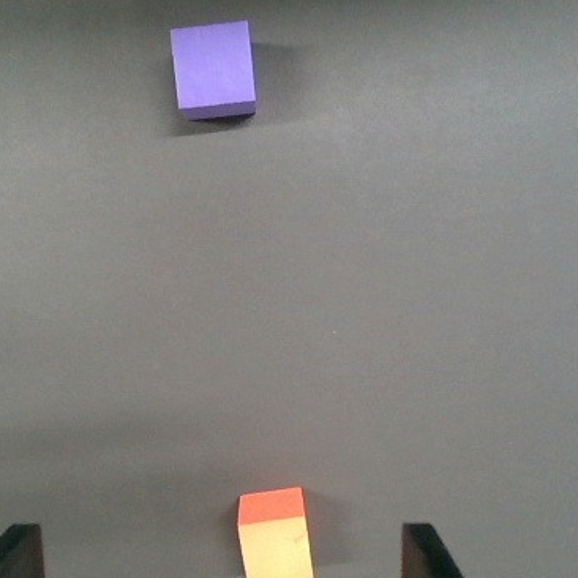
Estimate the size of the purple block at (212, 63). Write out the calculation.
Physical span ≈ 6.6 cm
Edge pixels: (208, 26), (218, 115)
Span in pixels = √((218 - 208)² + (115 - 26)²) = 90 px
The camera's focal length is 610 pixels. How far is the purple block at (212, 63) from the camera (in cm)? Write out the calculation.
Depth = focal length · physical span / span in pixels = 610 · 6.6 / 90 = 44.7 cm
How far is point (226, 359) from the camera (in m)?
0.571
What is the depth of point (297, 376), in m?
0.573
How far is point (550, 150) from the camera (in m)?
0.532
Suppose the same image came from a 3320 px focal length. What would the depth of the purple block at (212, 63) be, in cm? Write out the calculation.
Depth = focal length · physical span / span in pixels = 3320 · 6.6 / 90 = 243.5 cm
